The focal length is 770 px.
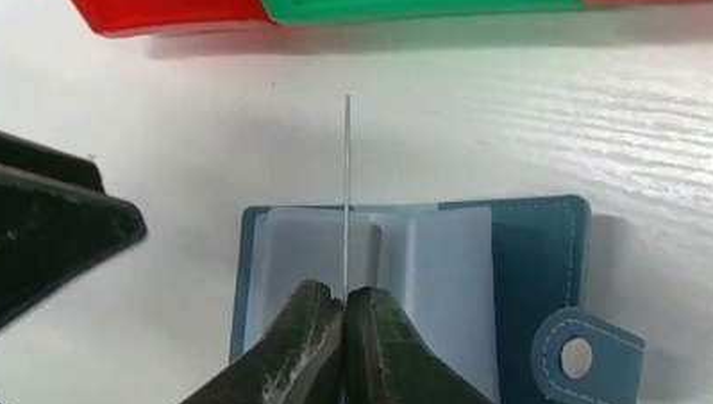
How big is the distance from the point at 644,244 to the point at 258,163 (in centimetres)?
16.5

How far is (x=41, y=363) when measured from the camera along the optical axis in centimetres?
41.1

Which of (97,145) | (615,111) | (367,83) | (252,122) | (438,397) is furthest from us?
(97,145)

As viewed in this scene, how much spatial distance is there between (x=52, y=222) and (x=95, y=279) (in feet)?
0.537

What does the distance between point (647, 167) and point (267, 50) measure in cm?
17.3

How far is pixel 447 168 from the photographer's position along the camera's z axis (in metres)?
0.271

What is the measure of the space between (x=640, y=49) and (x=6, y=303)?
20.6cm

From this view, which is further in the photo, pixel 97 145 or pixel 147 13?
pixel 97 145

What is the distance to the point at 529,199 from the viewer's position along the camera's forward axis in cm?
24.1

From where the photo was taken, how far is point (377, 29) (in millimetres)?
298

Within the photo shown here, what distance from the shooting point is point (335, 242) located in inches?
11.36

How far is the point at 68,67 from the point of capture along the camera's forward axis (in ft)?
1.412

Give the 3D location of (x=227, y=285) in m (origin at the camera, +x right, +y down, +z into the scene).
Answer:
(-0.055, 0.036, 0.330)

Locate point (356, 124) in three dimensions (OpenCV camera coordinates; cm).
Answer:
(0.0, -3.0, 29.9)

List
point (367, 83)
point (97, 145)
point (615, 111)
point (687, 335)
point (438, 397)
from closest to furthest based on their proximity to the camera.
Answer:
1. point (438, 397)
2. point (687, 335)
3. point (615, 111)
4. point (367, 83)
5. point (97, 145)

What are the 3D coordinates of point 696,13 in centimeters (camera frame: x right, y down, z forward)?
(9.9, -5.5, 22.5)

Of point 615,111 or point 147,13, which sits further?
point 147,13

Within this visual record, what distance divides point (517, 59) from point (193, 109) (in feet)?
0.539

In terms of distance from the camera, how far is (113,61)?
0.405m

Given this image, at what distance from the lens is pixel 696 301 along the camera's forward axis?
0.704 feet

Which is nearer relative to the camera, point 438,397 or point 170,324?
point 438,397

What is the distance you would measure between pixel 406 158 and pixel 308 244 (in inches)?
2.06

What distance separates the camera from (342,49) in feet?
1.010
